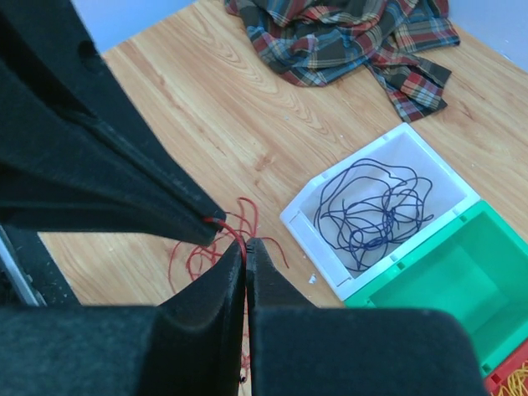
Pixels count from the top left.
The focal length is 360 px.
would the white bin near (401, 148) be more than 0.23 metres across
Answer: No.
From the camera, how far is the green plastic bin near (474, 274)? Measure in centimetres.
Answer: Maybe 42.7 centimetres.
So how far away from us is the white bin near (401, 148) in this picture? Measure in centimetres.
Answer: 42.7 centimetres.
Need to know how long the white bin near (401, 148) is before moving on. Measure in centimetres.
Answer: close to 18.5 centimetres
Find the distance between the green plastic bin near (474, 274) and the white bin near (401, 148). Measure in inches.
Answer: I get 6.9 inches.
